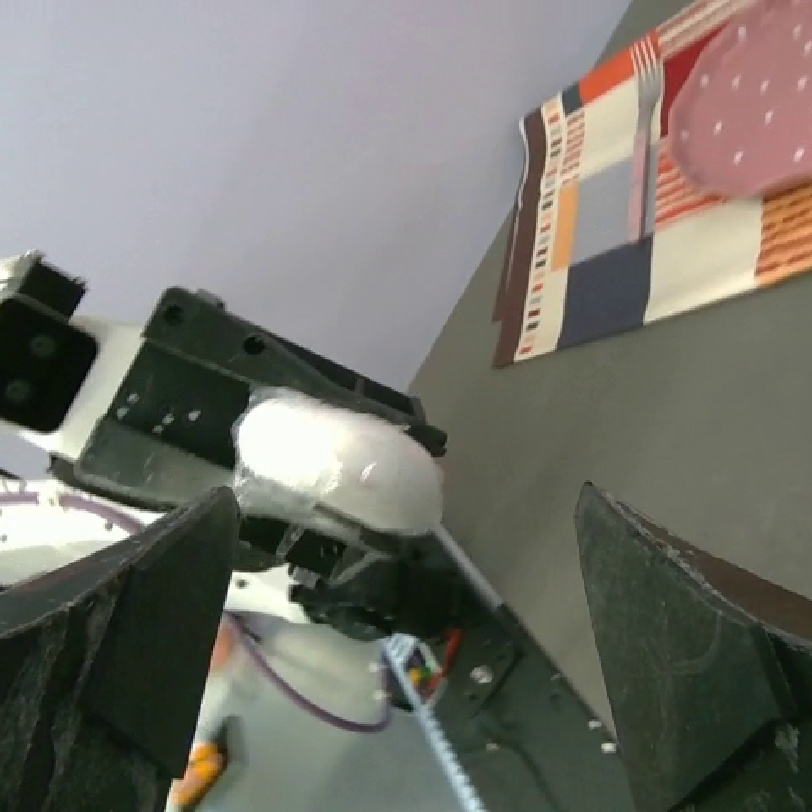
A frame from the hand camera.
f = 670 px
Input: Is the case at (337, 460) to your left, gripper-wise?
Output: yes
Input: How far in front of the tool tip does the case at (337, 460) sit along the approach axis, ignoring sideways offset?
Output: Looks like 1.2 centimeters.
